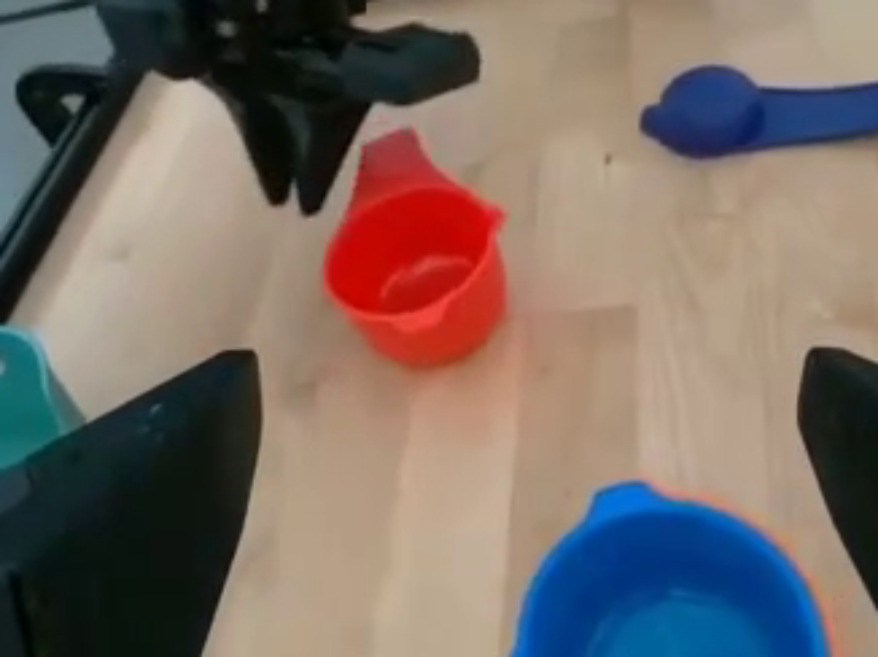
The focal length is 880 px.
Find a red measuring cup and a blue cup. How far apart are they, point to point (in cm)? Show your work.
Red measuring cup: at (413, 267), depth ~ 40.3 cm
Blue cup: at (671, 620), depth ~ 26.7 cm
Difference in the image plane ~ 13.6 cm
Depth difference = 40.3 - 26.7 = 13.6 cm
Straight-line distance = sqrt(difference in the image plane**2 + depth difference**2) = sqrt(13.6**2 + 13.6**2) = 19.2 cm
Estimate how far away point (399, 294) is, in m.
0.397
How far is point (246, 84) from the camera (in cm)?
38.3
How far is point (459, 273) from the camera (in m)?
0.399
